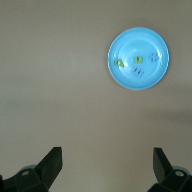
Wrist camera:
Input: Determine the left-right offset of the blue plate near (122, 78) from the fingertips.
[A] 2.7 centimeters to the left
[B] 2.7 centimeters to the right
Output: B
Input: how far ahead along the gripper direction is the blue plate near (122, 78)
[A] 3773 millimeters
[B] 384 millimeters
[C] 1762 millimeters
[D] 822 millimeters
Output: B
